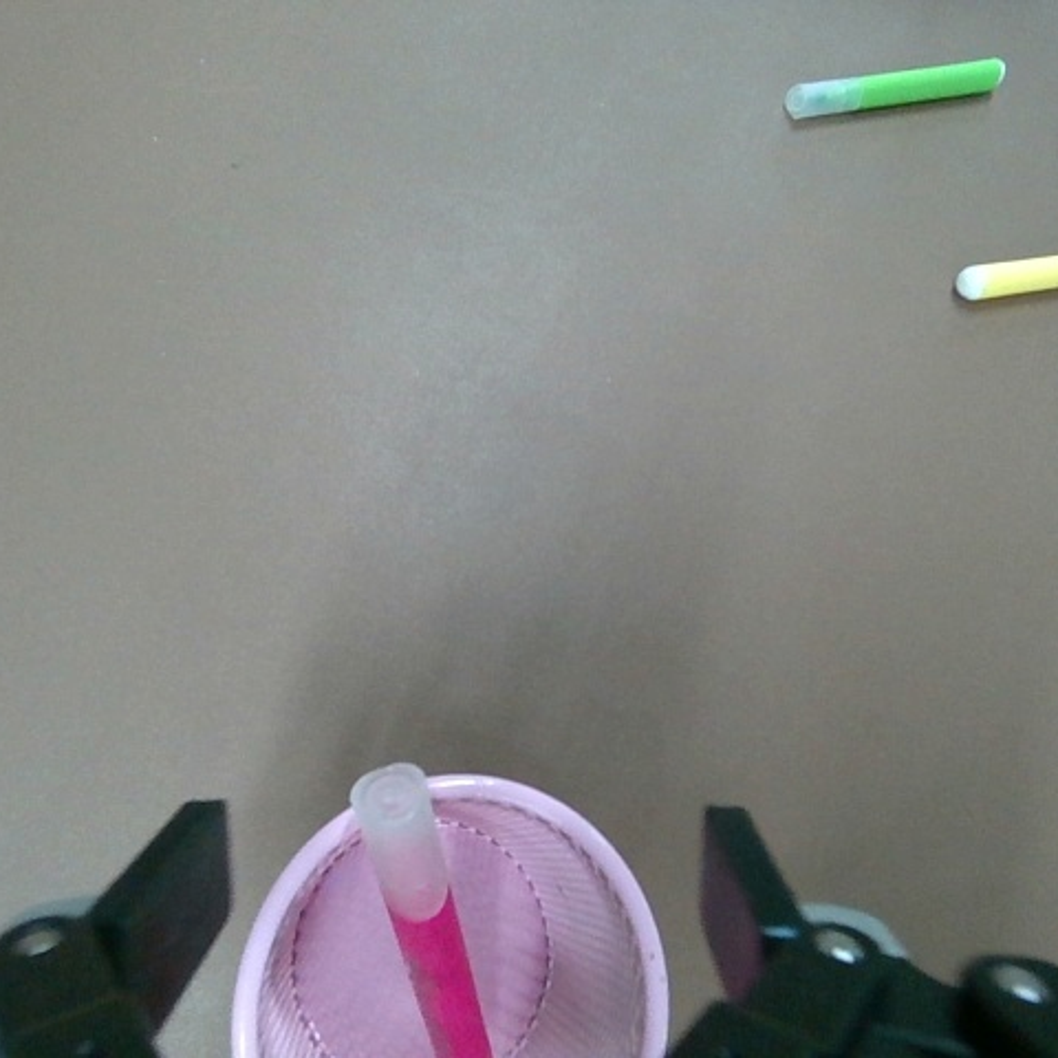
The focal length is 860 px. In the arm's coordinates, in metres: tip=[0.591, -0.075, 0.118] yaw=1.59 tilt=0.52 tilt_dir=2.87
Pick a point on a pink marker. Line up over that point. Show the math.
Pink marker: pixel (393, 805)
Spot straight below the gripper: (459, 867)
Offset right in the image ≈ -0.015 m
Offset up in the image ≈ 0.011 m
Image right, in the arm's axes = (cos(yaw), sin(yaw)) = (cos(1.59), sin(1.59)) = (-0.019, 1.000)
Image up, in the arm's axes = (-sin(yaw), cos(yaw)) = (-1.000, -0.019)
Move = offset right × image right + offset up × image up = -0.015 × (-0.019, 1.000) + 0.011 × (-1.000, -0.019) = (-0.011, -0.015) m
New position = tip + move = (0.591, -0.075) + (-0.011, -0.015) = (0.580, -0.090) m
Distance to move = √((-0.011)² + (-0.015)²) = 0.019 m
Lined up to begin with (within 0.02 m)? 0.019 < 0.02, so yes
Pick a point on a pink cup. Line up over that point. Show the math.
Pink cup: pixel (554, 913)
Spot straight below the gripper: (459, 867)
Offset right in the image ≈ 0.035 m
Offset up in the image ≈ -0.010 m
Image right, in the arm's axes = (cos(yaw), sin(yaw)) = (cos(1.59), sin(1.59)) = (-0.019, 1.000)
Image up, in the arm's axes = (-sin(yaw), cos(yaw)) = (-1.000, -0.019)
Move = offset right × image right + offset up × image up = 0.035 × (-0.019, 1.000) + (-0.010) × (-1.000, -0.019) = (0.009, 0.035) m
New position = tip + move = (0.591, -0.075) + (0.009, 0.035) = (0.600, -0.040) m
Distance to move = √(0.009² + 0.035²) = 0.036 m
Lined up to begin with (within 0.02 m)? 0.036 ≥ 0.02, so no
